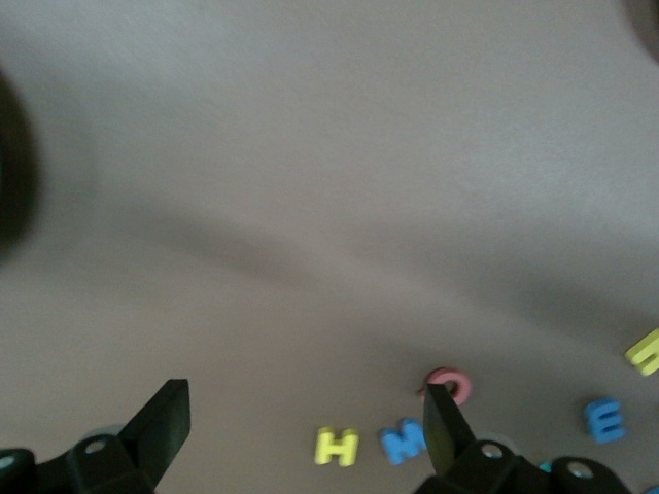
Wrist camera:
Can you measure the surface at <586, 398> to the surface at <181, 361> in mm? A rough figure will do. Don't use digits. Three hundred thirty-four millimetres.
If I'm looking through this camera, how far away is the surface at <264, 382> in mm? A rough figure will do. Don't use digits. Three hundred twenty-one millimetres.
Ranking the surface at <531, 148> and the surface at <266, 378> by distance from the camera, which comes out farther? The surface at <266, 378>.
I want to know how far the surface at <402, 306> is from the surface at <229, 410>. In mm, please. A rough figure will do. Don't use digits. One hundred sixty-six millimetres.
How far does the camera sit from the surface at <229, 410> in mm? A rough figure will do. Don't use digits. Three hundred twenty-eight millimetres.
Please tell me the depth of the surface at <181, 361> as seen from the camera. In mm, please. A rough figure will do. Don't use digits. Three hundred fifteen millimetres.
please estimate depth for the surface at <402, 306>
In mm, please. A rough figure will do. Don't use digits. Three hundred six millimetres.
